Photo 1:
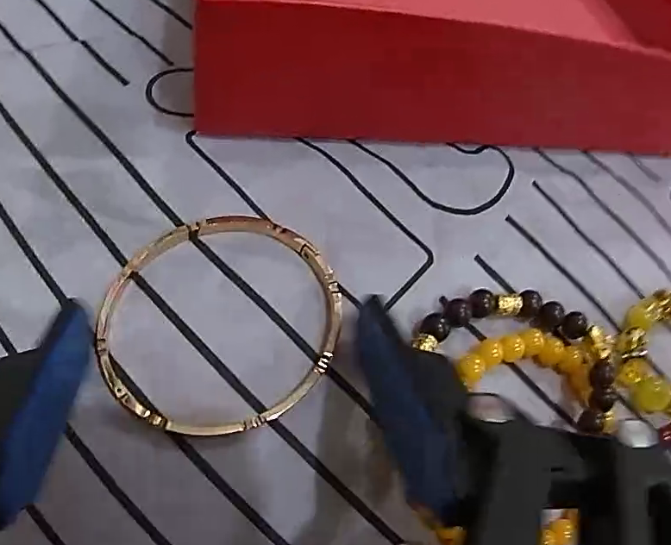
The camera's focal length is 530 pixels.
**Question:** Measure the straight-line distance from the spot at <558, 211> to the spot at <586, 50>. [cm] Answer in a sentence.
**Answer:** It's about 5.4 cm.

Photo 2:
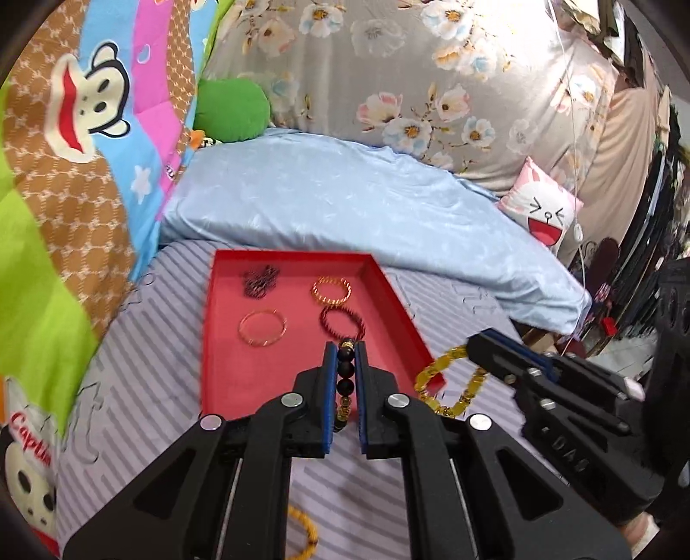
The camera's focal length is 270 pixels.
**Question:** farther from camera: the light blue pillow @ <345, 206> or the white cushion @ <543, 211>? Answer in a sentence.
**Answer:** The more distant is the white cushion.

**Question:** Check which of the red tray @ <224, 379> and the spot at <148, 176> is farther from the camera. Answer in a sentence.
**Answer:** The spot at <148, 176> lies farther out.

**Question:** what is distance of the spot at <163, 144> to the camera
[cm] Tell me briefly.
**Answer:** 35.8 cm, roughly.

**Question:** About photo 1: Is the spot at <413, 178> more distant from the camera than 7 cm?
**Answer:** Yes.

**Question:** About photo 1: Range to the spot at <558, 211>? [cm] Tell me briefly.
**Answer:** Depth: 16.7 cm.

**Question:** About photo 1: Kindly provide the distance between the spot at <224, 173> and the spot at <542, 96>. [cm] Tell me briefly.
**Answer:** 10.0 cm or so.

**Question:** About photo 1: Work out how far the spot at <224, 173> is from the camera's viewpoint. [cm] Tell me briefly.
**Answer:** About 14.4 cm.

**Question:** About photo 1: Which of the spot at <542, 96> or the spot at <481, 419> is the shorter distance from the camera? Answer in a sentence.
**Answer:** The spot at <481, 419> is closer to the camera.

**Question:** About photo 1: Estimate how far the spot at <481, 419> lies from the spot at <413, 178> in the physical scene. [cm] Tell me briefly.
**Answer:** Straight line: 9.2 cm.

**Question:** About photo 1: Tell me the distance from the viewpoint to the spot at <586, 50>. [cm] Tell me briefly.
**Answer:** Roughly 13.3 cm.

